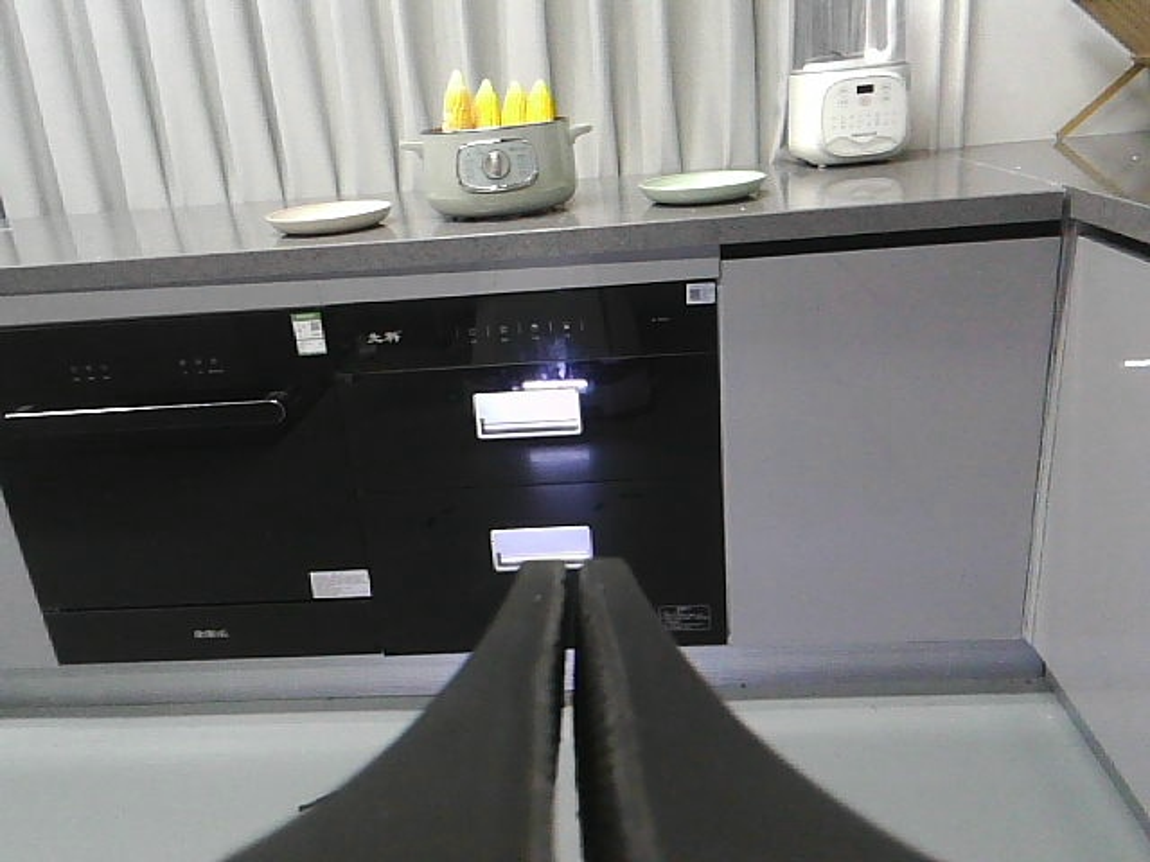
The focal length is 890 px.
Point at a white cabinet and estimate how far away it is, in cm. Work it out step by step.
Position in the image: (1095, 487)
Opposite edges: (1088, 237), (1088, 735)
Size in the image = 735 - 237 = 498 px
Actual size ~ 67.4 cm
Distance = focal length * actual size / size in the image = 890 * 67.4 / 498 = 120.5 cm
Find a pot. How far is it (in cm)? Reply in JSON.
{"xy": [491, 171], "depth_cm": 132.2}
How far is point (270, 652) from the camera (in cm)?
156.7
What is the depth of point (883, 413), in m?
1.327
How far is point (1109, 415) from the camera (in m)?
1.128
